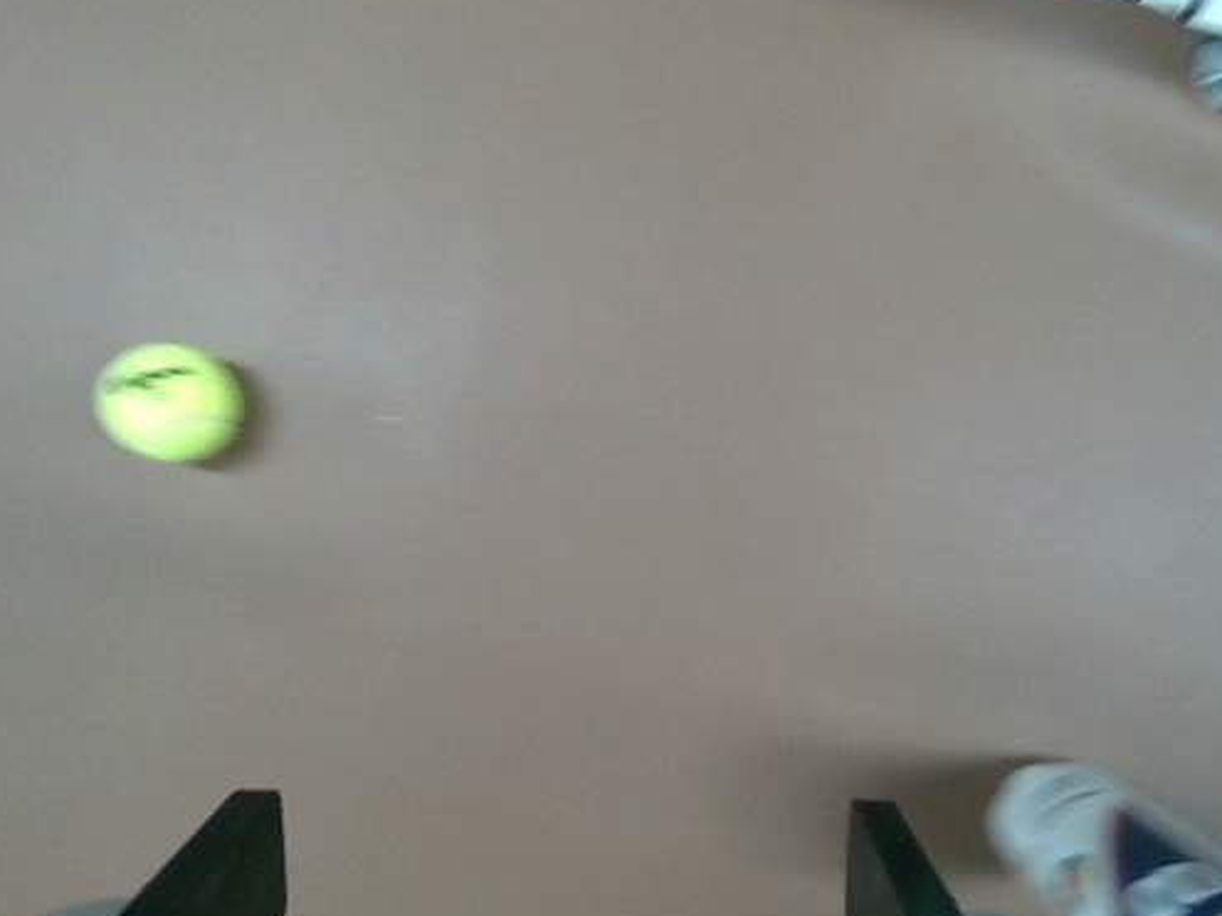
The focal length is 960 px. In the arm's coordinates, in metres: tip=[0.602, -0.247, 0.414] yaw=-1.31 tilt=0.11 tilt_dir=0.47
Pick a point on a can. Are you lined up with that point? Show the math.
Can: pixel (1183, 895)
Where the gripper would land: (628, 604)
Gap right in the picture: about 0.233 m
Gap up in the picture: about -0.106 m
Picture right, in the arm's axes = (cos(yaw), sin(yaw)) = (cos(-1.31), sin(-1.31)) = (0.258, -0.966)
Picture up, in the arm's axes = (-sin(yaw), cos(yaw)) = (0.966, 0.258)
Move = gap right * picture right + gap up * picture up = 0.233 * (0.258, -0.966) + (-0.106) * (0.966, 0.258) = (-0.042, -0.252) m
Goal = tip + move = (0.602, -0.247) + (-0.042, -0.252) = (0.560, -0.499) m
Distance to move = sqrt((-0.042)^2 + (-0.252)^2) = 0.255 m
Lined up (within 0.02 m)? 0.255 >= 0.02, so no
